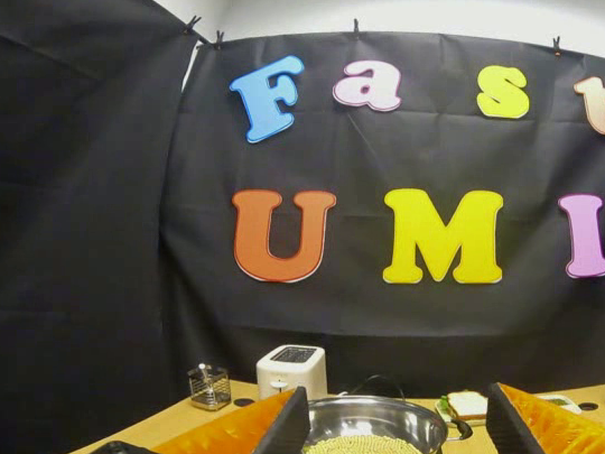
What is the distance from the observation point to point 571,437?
0.248 ft

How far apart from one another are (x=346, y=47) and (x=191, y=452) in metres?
1.338

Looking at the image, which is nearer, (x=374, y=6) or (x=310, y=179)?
(x=310, y=179)

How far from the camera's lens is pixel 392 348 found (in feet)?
2.925

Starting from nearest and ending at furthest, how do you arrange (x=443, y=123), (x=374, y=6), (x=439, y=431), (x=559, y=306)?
(x=439, y=431) < (x=559, y=306) < (x=443, y=123) < (x=374, y=6)

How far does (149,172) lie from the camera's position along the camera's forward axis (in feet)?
3.422

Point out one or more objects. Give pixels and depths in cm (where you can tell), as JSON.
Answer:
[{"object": "steel pot", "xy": [370, 439], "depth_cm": 49.0}, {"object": "small glass jar", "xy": [211, 386]}, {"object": "white toaster", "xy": [291, 370], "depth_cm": 65.6}, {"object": "short handle", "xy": [463, 429]}]

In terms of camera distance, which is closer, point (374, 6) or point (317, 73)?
point (317, 73)

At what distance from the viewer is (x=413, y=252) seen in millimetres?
949

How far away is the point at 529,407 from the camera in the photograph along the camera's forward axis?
0.108m

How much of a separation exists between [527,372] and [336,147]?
0.950m

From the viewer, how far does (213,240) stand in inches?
41.67

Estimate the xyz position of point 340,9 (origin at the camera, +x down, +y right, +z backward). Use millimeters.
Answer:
(-1430, 110, -1732)

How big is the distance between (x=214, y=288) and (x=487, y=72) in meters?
1.168

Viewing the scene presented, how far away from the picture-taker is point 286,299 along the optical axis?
98.3cm

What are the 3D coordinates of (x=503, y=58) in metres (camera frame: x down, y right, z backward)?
(-0.687, 0.649, -0.976)

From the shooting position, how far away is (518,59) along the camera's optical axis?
960mm

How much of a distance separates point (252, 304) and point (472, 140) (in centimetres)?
84.4
